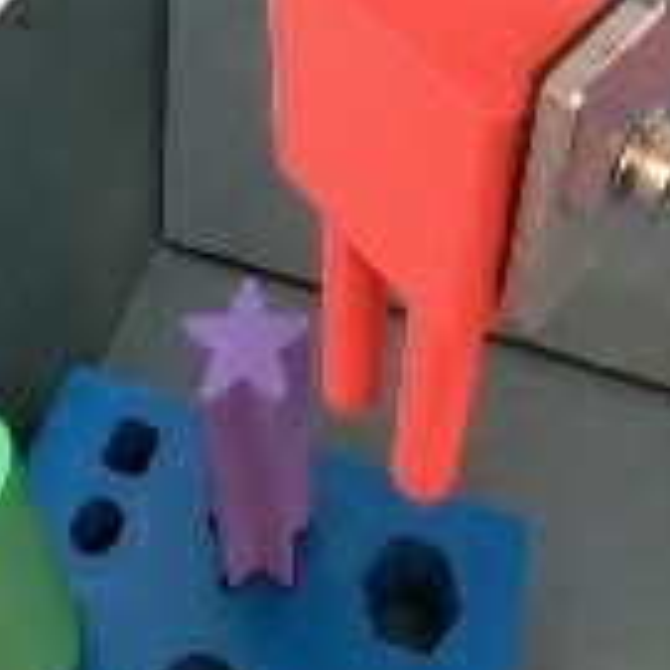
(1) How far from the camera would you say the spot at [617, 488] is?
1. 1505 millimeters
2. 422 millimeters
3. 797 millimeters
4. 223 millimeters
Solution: 2
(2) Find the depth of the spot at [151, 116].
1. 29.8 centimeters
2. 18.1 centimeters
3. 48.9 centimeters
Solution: 3
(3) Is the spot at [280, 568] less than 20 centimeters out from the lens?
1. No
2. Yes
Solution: 1
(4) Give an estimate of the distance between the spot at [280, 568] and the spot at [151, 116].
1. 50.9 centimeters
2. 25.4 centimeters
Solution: 2
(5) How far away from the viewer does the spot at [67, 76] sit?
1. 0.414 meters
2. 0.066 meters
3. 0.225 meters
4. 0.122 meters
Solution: 1
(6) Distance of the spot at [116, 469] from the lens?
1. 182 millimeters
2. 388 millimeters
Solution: 2
